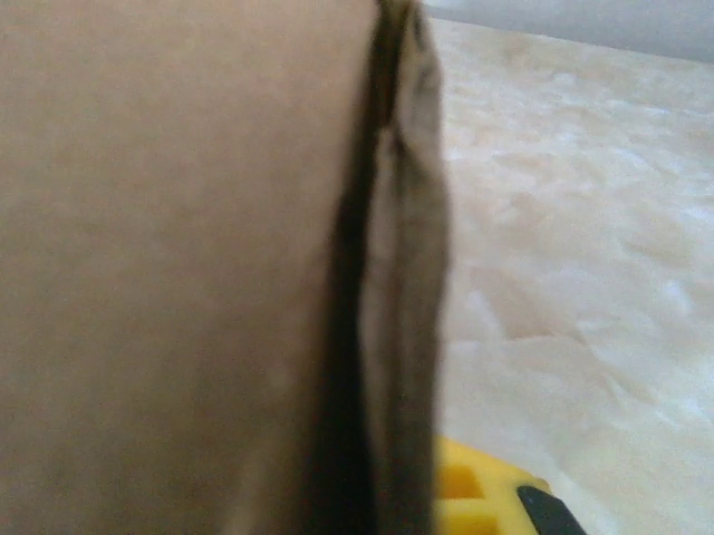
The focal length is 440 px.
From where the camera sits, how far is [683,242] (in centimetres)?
20.7

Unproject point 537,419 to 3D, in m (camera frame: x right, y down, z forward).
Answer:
(0.066, 0.054, 0.161)

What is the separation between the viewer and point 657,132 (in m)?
0.26

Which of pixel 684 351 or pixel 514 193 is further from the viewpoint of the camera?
pixel 514 193

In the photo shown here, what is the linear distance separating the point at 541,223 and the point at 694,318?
0.246ft

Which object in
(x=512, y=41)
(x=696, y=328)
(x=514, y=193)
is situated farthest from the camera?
(x=512, y=41)

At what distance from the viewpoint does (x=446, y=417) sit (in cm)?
16.2

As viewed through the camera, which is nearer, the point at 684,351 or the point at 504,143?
the point at 684,351

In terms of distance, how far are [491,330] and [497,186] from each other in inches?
3.47

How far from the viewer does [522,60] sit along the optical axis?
307 millimetres

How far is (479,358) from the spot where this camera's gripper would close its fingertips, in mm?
96

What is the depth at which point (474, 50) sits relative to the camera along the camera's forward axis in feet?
1.04

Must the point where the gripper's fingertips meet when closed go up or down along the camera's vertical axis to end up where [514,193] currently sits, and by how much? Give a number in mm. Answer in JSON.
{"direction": "up", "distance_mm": 77}

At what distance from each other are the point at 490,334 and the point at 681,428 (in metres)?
0.07

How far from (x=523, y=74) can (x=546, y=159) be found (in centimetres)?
9.0

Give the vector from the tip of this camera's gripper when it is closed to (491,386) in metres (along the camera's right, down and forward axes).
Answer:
(0.051, 0.009, 0.076)

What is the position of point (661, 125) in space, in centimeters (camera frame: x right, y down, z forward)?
(18.2, -8.8, 26.0)

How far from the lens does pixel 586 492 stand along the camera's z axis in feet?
0.48

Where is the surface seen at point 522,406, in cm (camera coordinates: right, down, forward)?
(6.2, 5.0, 16.4)

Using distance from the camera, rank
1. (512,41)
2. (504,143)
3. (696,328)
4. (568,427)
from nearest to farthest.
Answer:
1. (568,427)
2. (696,328)
3. (504,143)
4. (512,41)

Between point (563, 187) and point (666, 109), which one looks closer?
point (563, 187)

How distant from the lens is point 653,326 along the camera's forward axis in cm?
18.1

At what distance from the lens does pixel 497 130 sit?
0.26 metres

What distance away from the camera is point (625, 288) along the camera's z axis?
0.19m

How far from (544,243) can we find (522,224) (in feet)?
0.05

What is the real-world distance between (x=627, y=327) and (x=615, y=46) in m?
0.26
